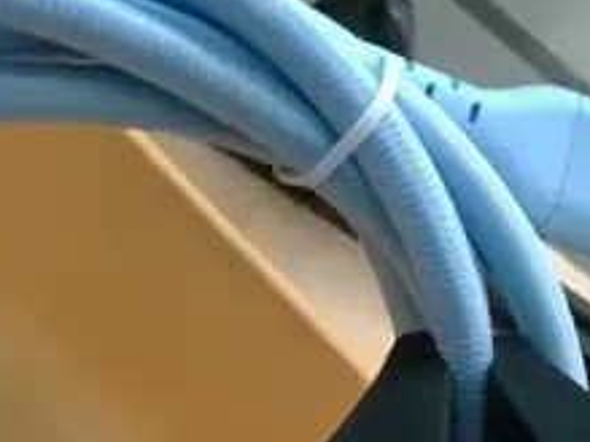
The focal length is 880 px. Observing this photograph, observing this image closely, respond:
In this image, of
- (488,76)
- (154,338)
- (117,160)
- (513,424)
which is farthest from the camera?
(488,76)

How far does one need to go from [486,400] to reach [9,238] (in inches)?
5.08

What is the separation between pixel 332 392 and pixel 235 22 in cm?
11.0

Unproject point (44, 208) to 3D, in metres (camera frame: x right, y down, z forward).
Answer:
(-0.051, -0.002, 0.188)

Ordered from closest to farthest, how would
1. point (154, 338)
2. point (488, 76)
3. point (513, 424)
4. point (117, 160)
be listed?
point (513, 424), point (117, 160), point (154, 338), point (488, 76)

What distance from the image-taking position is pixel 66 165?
0.181m

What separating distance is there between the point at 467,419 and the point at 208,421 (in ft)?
0.379

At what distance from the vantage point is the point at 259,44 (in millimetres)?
94

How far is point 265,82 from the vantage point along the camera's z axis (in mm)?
94

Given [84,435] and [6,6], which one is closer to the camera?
[6,6]

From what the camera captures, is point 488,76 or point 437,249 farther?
point 488,76

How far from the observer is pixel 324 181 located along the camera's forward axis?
98 mm

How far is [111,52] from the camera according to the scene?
0.304 feet

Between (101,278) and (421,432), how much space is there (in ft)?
0.412

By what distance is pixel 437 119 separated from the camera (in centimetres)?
10.0

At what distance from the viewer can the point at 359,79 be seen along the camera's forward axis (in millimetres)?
94

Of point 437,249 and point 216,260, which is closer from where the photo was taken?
point 437,249

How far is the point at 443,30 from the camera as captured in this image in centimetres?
172.5

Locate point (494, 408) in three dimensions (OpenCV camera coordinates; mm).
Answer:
(22, 20, 94)

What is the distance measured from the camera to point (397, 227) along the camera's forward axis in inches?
3.85

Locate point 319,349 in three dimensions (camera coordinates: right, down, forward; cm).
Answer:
(0.5, 2.7, 18.3)
